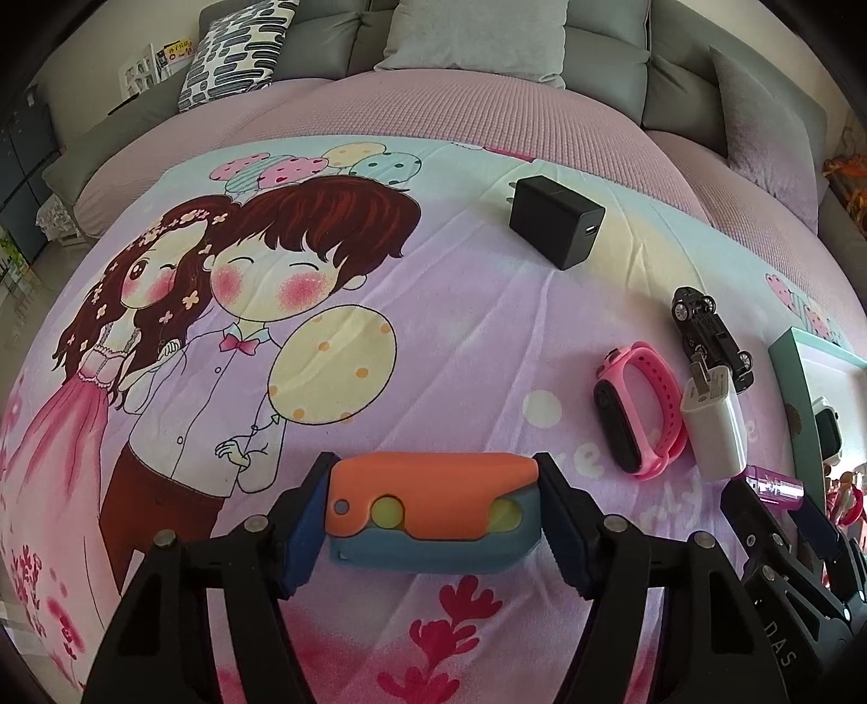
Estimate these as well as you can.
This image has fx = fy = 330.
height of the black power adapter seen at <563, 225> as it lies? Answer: approx. 39 millimeters
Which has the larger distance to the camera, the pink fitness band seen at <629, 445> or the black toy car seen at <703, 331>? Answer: the black toy car
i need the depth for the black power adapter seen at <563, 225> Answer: approx. 165 millimeters
